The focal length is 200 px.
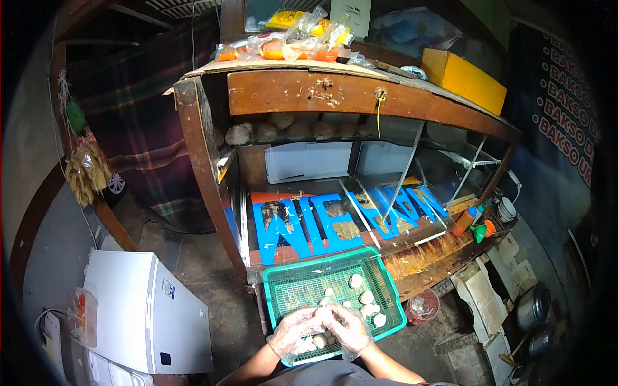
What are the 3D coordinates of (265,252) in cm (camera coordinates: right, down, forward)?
(-11.5, 18.6, 57.0)

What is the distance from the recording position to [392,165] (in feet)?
2.963

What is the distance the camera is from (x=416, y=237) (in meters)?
0.643

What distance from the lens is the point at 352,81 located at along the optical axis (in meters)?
0.274

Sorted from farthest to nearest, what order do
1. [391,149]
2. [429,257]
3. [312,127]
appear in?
[391,149], [429,257], [312,127]

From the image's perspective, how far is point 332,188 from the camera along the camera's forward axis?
82.7 cm

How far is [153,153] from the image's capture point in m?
0.667

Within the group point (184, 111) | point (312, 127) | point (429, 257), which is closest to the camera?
point (184, 111)

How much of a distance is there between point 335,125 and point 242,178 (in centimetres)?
41.9

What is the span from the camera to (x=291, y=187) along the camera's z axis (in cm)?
81.5

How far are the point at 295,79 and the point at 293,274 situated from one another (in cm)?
48.1

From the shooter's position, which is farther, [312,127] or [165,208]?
[165,208]

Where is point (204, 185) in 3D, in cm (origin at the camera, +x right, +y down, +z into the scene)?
(-16.6, -0.8, 30.6)

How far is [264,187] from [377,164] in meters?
0.526

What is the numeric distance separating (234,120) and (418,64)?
2.429 feet

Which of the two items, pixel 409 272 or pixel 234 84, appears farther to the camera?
pixel 409 272

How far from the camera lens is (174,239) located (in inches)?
64.24

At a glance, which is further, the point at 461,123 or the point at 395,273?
the point at 395,273

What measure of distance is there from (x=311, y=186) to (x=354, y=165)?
0.226m

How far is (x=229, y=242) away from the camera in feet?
1.384

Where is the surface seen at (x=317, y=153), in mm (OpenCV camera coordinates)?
(57, -154, 823)

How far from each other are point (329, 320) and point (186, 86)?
1.722 ft

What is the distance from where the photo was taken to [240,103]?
0.259 meters
